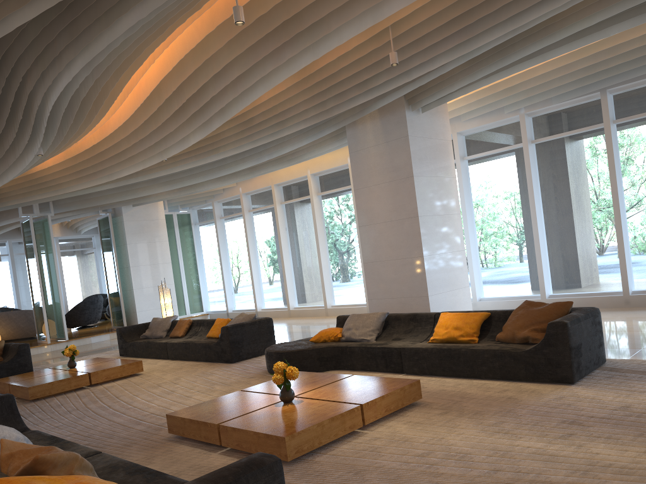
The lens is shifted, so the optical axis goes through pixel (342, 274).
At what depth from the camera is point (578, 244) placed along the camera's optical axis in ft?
31.7

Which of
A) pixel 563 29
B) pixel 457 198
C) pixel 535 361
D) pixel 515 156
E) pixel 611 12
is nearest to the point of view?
pixel 535 361

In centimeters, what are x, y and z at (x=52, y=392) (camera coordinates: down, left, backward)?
(160, 392, -756)

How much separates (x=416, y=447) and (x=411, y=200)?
17.7ft

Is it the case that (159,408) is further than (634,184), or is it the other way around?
(634,184)

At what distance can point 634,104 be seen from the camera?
8.84 meters

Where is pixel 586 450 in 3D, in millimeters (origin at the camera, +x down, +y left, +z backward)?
(1096, -1513, -3468)

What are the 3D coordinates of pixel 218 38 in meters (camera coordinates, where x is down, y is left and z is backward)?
(-2.57, 1.35, -6.09)

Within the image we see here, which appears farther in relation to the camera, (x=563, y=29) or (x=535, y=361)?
(x=563, y=29)

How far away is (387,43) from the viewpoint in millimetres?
6723

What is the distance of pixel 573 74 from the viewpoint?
8.69m

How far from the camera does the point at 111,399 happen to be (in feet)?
22.8

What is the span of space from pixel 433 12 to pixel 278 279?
10063mm

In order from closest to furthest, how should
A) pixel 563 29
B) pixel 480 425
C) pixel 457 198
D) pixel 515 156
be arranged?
pixel 480 425
pixel 563 29
pixel 457 198
pixel 515 156

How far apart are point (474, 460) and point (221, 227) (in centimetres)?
1398

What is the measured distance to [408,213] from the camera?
28.8 feet

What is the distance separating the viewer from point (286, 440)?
382 cm

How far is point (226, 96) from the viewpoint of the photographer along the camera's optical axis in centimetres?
729

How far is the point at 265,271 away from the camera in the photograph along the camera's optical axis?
15517mm

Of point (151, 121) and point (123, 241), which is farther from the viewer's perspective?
point (123, 241)

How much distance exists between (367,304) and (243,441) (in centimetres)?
876

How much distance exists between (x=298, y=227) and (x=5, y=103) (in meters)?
7.97

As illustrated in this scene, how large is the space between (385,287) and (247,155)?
4.21 meters
